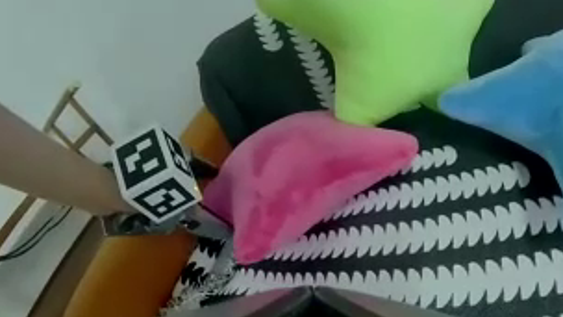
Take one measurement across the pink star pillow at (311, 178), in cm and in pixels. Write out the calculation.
Actual span ≈ 15.4 cm
Edges: (276, 123), (333, 211)
Span in pixels = √((333 − 276)² + (211 − 123)²) = 105 px
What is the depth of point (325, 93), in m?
0.578
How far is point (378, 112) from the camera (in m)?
0.389
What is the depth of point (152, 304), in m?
0.369
